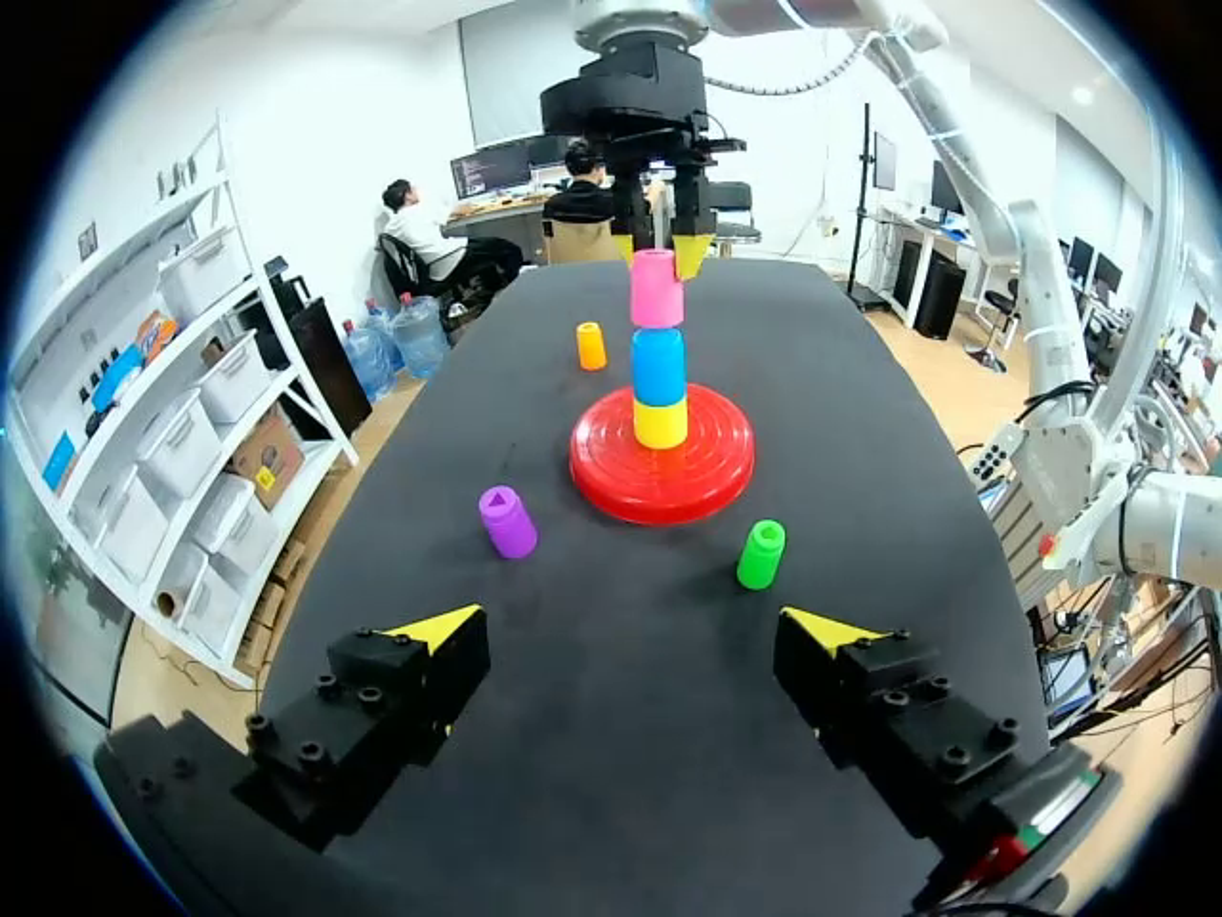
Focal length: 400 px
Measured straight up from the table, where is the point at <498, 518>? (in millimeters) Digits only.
45
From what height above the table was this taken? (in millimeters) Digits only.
264
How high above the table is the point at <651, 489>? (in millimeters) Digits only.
20
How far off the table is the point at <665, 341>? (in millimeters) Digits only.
121
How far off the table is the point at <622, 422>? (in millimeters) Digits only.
21
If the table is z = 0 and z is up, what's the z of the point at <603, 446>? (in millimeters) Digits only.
20
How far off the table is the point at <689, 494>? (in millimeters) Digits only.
19
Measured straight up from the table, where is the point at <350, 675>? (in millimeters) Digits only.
196
